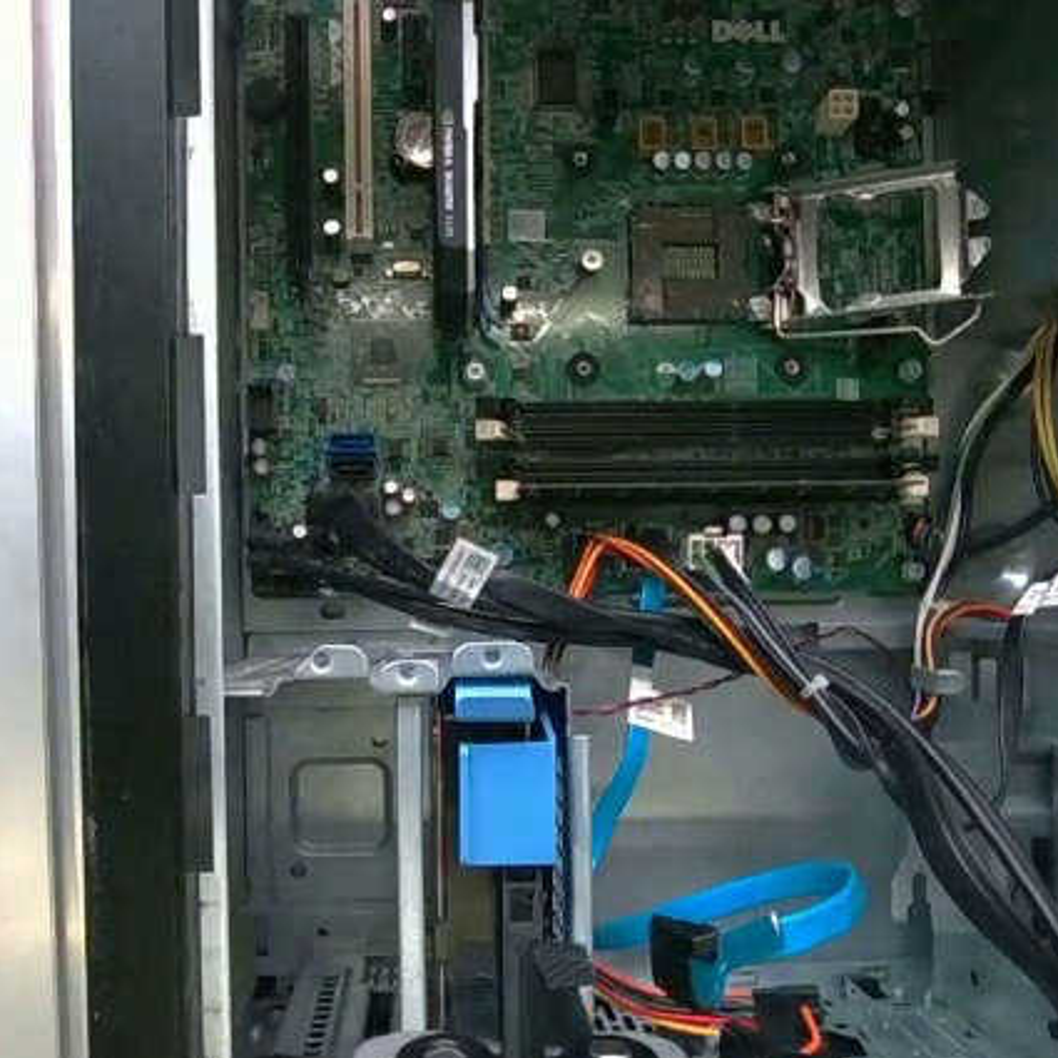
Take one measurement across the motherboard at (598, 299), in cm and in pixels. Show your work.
Actual size ≈ 21.9 cm
Edges: (247, 299), (884, 299)
Size in the image = 884 − 247 = 637 px
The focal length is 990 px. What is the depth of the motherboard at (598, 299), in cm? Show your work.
Depth = focal length × actual size / size in the image = 990 × 21.9 / 637 = 34.0 cm
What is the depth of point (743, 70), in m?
0.344
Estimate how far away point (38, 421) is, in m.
0.366
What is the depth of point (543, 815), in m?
0.212
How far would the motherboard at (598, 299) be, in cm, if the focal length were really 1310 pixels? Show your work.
Depth = focal length × actual size / size in the image = 1310 × 21.9 / 637 = 45.0 cm
